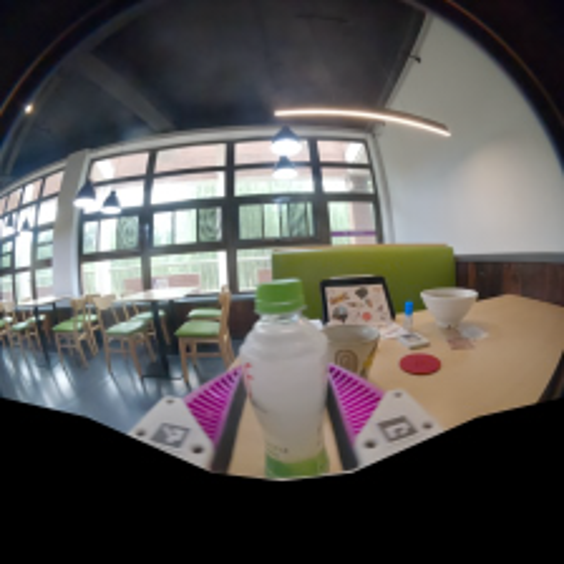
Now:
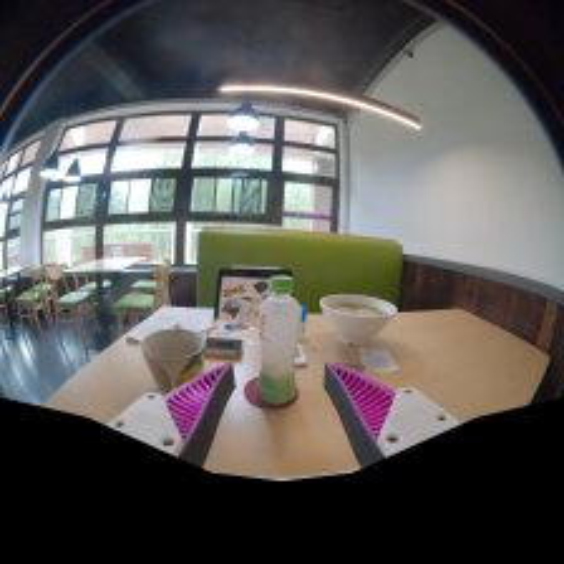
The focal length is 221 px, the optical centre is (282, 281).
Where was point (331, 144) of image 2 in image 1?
[362, 160]
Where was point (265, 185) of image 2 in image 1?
[310, 207]
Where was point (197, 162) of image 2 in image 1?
[239, 190]
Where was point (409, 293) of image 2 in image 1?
hidden
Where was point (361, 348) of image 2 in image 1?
[458, 328]
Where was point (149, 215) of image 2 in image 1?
[198, 245]
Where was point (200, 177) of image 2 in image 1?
[245, 205]
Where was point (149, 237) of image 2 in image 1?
[200, 267]
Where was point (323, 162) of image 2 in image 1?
[357, 178]
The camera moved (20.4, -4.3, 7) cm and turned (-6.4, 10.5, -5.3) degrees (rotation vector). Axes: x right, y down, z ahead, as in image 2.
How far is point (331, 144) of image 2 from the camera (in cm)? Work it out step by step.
Same point in image 1: (362, 160)
Lens distortion: too large to triangulate
Depth ≈ 300.0 cm
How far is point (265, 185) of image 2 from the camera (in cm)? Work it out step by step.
Same point in image 1: (310, 207)
Lens distortion: too large to triangulate
Depth ≈ 298.2 cm
